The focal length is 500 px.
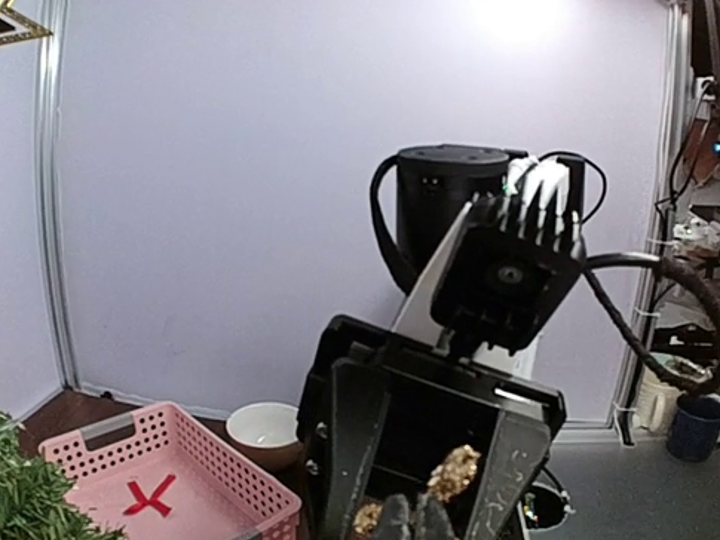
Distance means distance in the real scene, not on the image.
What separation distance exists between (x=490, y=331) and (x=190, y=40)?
0.732m

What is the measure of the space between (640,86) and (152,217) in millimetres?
794

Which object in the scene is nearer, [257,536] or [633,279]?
[257,536]

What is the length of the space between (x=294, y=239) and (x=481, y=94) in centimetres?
35.0

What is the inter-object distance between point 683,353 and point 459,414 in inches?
45.13

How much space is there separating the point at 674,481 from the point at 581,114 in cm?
56.3

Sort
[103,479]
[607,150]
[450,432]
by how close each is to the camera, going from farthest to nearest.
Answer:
1. [607,150]
2. [103,479]
3. [450,432]

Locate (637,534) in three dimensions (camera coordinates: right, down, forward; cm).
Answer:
(33.9, 33.7, 49.7)

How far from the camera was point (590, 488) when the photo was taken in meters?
0.599

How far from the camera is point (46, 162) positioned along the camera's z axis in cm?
76.0

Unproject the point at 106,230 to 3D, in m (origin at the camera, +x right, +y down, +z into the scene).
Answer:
(-0.445, -0.066, 0.796)

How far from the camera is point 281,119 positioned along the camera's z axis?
71.1 centimetres

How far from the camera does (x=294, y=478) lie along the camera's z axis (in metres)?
0.646

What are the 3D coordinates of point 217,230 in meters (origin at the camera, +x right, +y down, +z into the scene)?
(-0.226, -0.061, 0.768)

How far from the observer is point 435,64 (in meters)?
0.660

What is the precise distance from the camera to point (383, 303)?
75.9 centimetres

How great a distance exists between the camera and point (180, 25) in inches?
27.30

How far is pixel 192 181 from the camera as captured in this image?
2.475ft

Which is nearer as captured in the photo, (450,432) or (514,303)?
(514,303)

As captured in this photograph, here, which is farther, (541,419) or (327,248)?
(327,248)

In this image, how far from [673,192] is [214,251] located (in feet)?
2.323

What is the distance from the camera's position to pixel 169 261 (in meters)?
0.793

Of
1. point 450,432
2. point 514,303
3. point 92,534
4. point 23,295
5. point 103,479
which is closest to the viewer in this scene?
point 514,303
